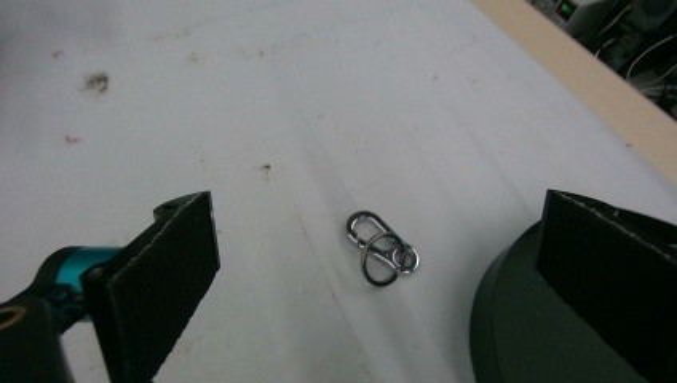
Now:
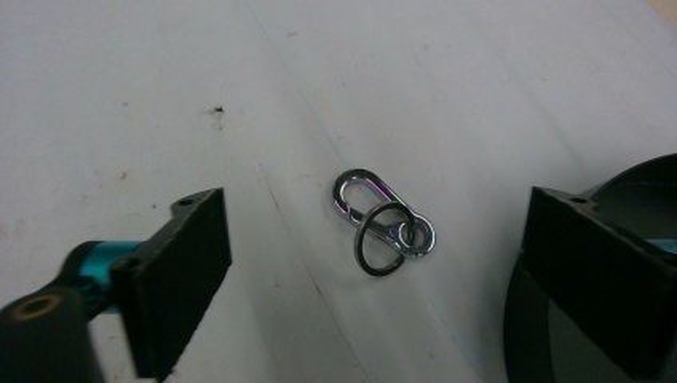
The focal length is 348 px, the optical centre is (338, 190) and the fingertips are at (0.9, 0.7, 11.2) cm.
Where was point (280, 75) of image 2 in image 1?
[311, 144]
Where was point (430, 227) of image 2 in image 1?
[415, 253]
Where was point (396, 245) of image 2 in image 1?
[390, 265]
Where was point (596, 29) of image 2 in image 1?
[543, 118]
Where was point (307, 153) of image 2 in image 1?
[329, 199]
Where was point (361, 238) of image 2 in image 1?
[365, 259]
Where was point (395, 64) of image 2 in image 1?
[394, 139]
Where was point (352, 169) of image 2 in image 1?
[360, 211]
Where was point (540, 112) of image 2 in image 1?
[499, 175]
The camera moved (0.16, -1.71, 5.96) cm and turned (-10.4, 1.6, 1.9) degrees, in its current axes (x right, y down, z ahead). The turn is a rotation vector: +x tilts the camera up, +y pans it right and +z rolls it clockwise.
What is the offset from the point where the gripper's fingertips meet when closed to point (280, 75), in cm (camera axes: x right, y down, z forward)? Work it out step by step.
Same point in image 1: (311, 144)
Lens distortion: small, but the parallax is too slight for a reliable depth
Depth ≈ 17.1 cm
Right of the camera = (x - centre x) × depth / focal length = (280 - 338) × 17.1 / 348 = -2.9 cm
Down from the camera = (y - centre y) × depth / focal length = (75 - 190) × 17.1 / 348 = -5.7 cm
Offset = (right, down, depth) - fingertips = (-2.9, -5.7, 17.1) - (0.9, 0.7, 11.2) = (-3.8, -6.4, 5.9) cm
Between the fingers? no
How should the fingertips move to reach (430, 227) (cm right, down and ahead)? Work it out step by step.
Same point in image 1: (415, 253)
Lens distortion: small
With the camera's turn undone = (415, 253) rotated by (10.4, -1.6, -1.9) degrees = (405, 187)
Shift in y = 187 - 227 = -40 px
Pixels from centre = 187 - 190 = -3 px
Depth = (focal length × move down - pixels from centre × move ahead) / shift = (348 × (-1.71) - (-3) × 5.96) / (-40) = (-595.08 - (-17.88)) / (-40) = -577.2 / (-40) = 14.4 cm
Right of the camera = (x - centre x) × depth / focal length = (430 - 338) × 14.4 / 348 = 3.8 cm
Down from the camera = (y - centre y) × depth / focal length = (227 - 190) × 14.4 / 348 = 1.5 cm
Offset = (right, down, depth) - fingertips = (3.8, 1.5, 14.4) - (0.9, 0.7, 11.2) = (2.9, 0.8, 3.2) cm
Between the fingers? no
